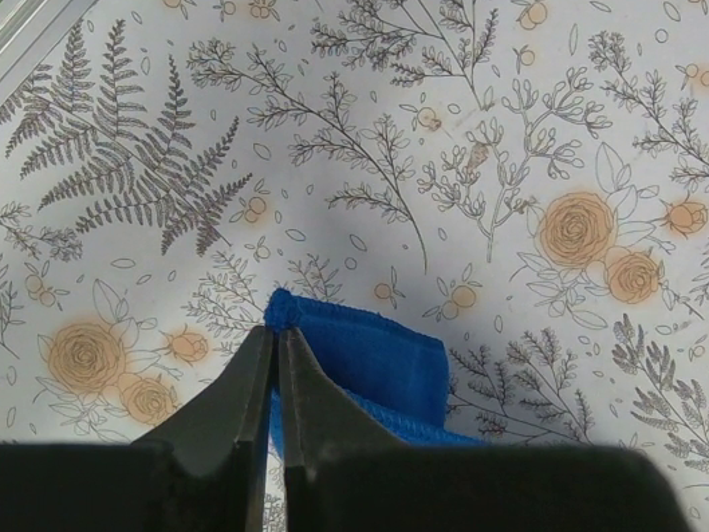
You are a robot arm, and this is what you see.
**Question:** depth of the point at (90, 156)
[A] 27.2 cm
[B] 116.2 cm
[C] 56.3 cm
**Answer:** A

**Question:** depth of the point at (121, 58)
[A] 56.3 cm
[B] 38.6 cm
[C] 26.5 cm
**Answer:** C

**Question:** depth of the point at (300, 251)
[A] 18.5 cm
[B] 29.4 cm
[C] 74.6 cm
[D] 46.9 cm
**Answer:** B

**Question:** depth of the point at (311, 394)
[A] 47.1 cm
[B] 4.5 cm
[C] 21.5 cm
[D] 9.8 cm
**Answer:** D

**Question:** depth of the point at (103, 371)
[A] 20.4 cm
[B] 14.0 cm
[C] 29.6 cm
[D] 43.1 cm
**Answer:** C

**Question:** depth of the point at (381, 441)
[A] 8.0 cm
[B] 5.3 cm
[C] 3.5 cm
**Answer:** A

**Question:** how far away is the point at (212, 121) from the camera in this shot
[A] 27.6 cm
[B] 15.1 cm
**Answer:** A

